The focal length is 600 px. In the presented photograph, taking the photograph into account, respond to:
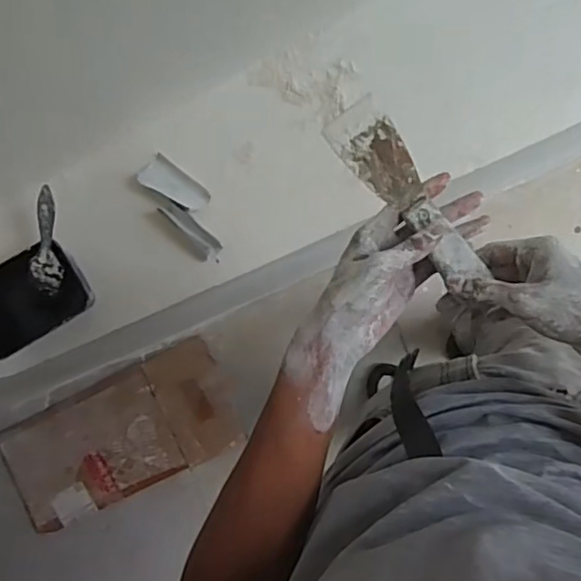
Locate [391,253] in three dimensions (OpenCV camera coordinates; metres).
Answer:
(0.078, -0.028, 0.464)

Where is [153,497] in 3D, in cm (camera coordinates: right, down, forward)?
(-35.6, 53.9, 155.7)

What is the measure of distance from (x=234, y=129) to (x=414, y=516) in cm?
66.7

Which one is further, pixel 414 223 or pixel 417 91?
pixel 417 91

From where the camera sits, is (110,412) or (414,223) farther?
(110,412)

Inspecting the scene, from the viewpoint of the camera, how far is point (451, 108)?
87.6cm

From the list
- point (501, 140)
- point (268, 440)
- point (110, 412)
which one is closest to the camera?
point (268, 440)

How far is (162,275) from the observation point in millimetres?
925

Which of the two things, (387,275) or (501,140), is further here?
(501,140)

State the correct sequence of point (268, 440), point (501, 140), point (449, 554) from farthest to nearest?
point (501, 140) → point (268, 440) → point (449, 554)

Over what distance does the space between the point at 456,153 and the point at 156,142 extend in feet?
1.43

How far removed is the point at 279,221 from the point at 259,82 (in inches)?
7.69

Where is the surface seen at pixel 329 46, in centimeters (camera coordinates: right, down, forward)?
(5.6, -34.0, 86.7)

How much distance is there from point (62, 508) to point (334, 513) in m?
1.38

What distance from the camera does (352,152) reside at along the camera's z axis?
497 mm

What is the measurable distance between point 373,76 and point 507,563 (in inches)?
28.45

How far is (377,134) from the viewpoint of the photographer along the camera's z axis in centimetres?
49.6

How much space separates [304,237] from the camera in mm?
894

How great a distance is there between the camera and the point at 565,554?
328 mm

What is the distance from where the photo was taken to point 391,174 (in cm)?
49.5

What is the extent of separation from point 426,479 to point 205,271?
58.4cm

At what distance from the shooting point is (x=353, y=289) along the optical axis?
458mm

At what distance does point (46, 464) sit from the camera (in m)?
1.57
